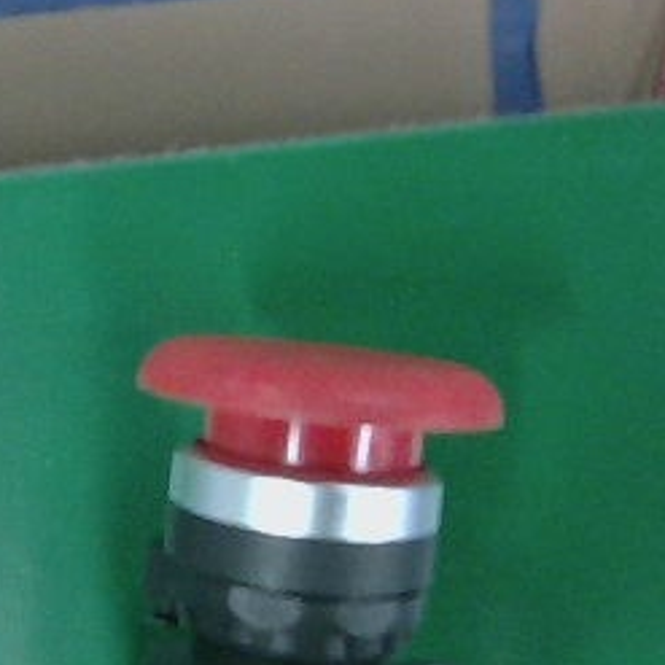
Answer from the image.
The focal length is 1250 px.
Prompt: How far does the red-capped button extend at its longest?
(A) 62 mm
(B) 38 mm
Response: B

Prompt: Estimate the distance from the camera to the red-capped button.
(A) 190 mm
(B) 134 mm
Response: B

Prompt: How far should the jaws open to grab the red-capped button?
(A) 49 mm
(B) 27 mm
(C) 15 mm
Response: C

